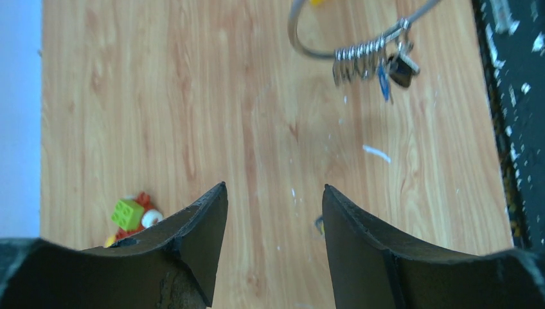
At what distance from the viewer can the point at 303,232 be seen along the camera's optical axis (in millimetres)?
329

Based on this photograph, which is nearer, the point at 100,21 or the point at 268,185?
the point at 268,185

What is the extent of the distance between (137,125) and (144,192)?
4.40 inches

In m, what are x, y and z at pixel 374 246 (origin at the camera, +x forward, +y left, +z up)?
(0.074, -0.026, -0.024)

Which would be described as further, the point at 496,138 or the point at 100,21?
the point at 100,21

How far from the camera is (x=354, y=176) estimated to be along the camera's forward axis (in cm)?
31.3

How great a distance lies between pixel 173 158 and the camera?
1.333 ft

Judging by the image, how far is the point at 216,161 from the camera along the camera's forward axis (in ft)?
1.245

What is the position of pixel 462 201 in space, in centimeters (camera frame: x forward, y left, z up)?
(27.4, -18.4, -4.4)

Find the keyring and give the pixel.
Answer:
(306, 51)

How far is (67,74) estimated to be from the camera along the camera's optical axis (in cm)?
50.9

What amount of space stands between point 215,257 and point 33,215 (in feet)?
1.928

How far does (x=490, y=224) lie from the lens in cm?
26.5

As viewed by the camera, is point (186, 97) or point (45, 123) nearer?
point (186, 97)

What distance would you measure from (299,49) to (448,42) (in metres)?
0.163

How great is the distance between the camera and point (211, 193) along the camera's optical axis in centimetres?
12.5

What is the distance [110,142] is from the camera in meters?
0.456

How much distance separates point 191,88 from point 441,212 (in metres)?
0.353
